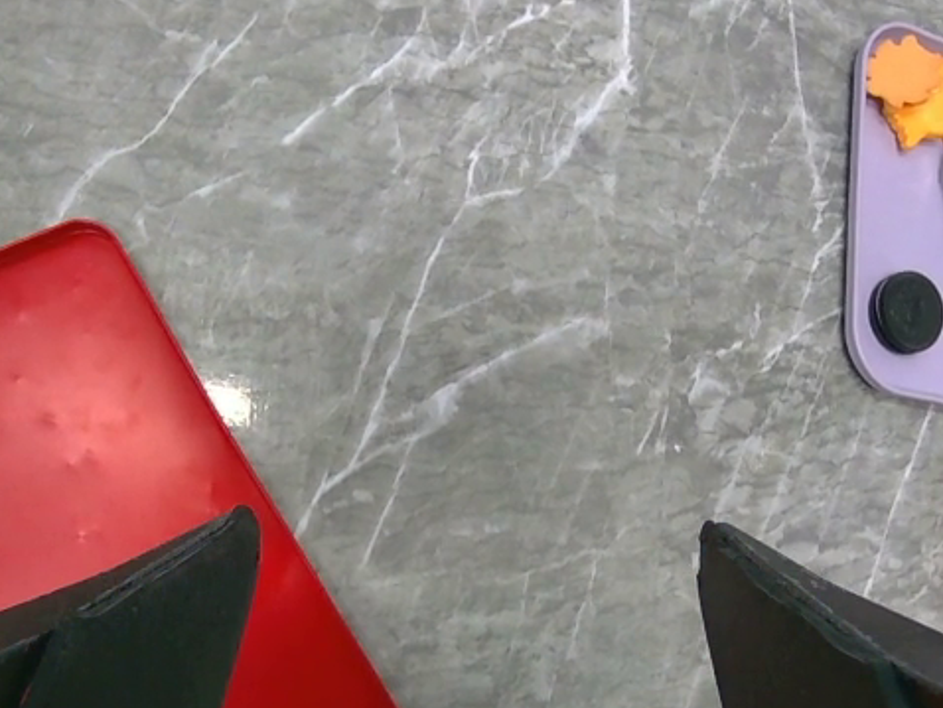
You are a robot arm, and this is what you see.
- How much reach is still needed along the approach axis to get level with the red lid seen at (56, 438)? Answer in centimeters. A rough figure will do.
- about 10 cm
- Is it a move to the right to line the TCP up with the red lid seen at (56, 438)?
- nope
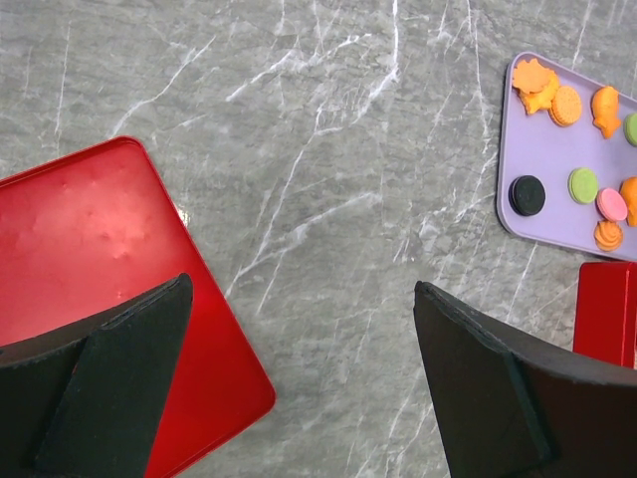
- How much reach is still needed along the approach axis to get level with the lid seen at (90, 229)? Answer in centimeters. A rough figure will do.
- about 11 cm
- Is it a move to the right to line the TCP up with the lid seen at (90, 229)?
- nope
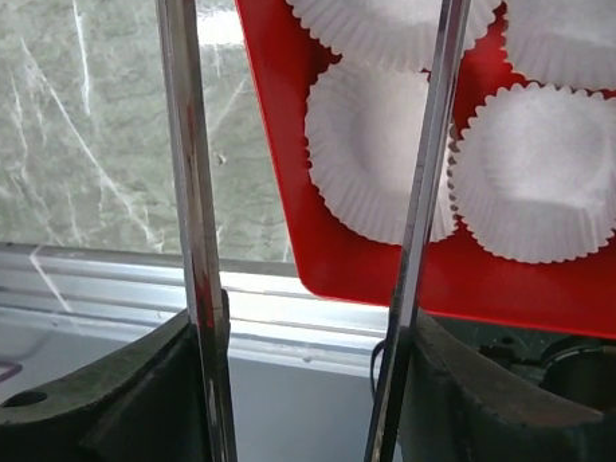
- How much reach is still needed along the approach axis to get level with the box seen at (490, 282)? Answer in centimeters. A rough figure will do.
- about 5 cm
- Is it a move to the right to line the TCP up with the box seen at (490, 282)?
- yep
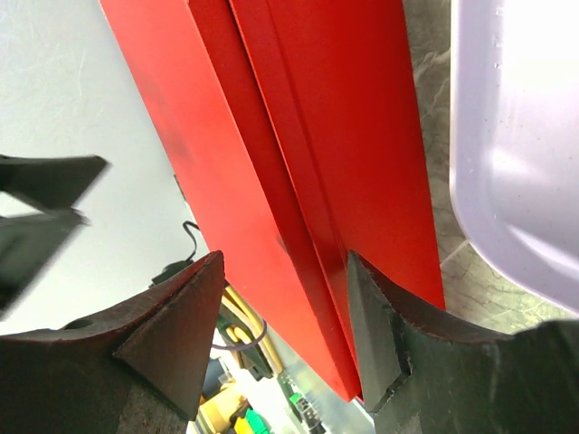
- Is it a move to the right to line the TCP up with the pale tray seen at (517, 135)?
- yep
